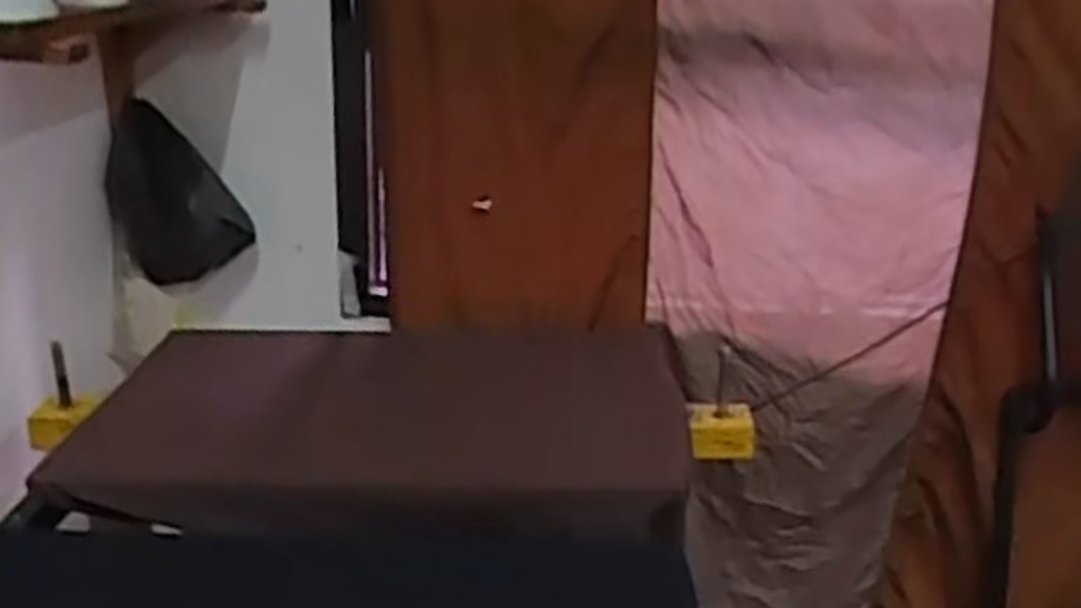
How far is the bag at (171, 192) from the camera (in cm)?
148.9
